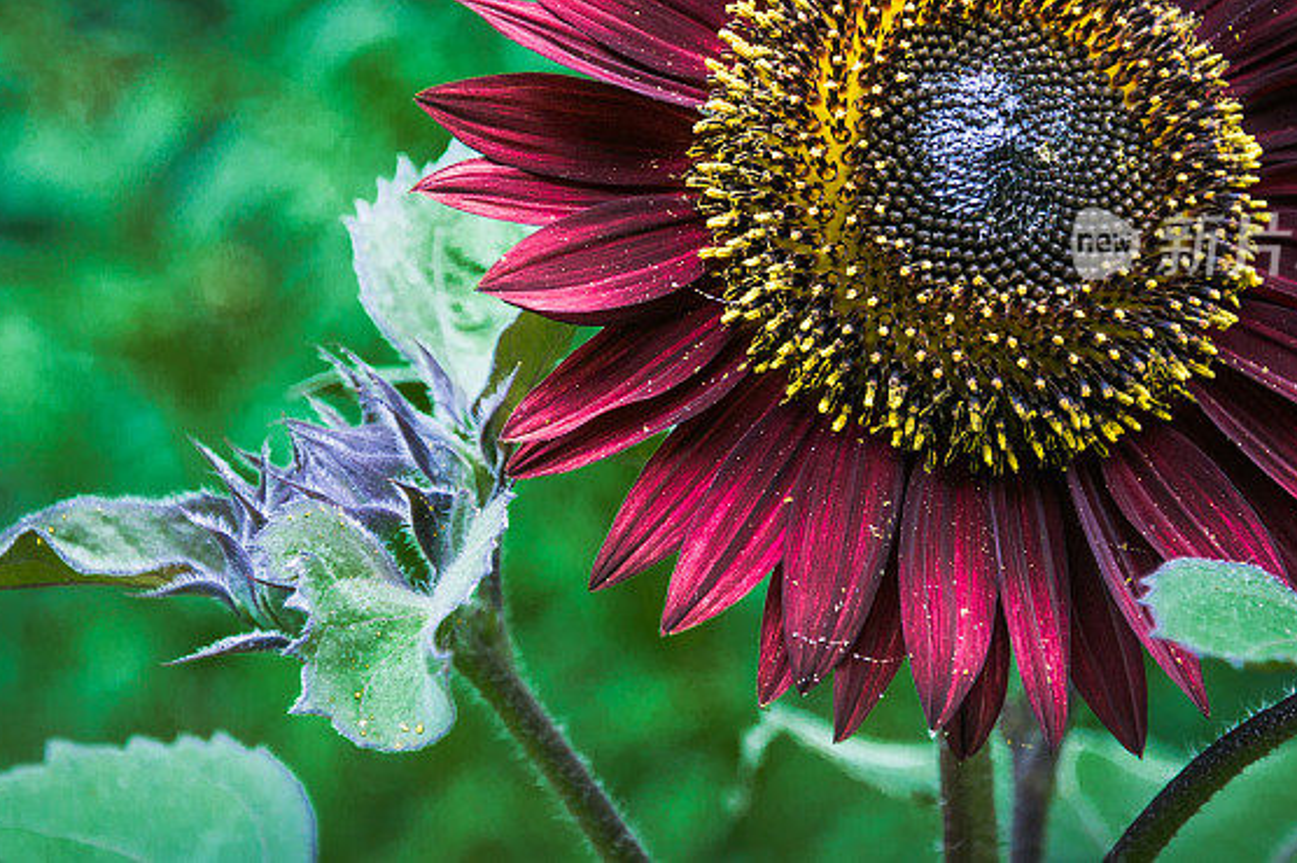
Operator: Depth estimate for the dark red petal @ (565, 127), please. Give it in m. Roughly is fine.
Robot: approximately 0.28 metres
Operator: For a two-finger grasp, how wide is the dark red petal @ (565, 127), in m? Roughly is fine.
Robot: approximately 0.01 metres
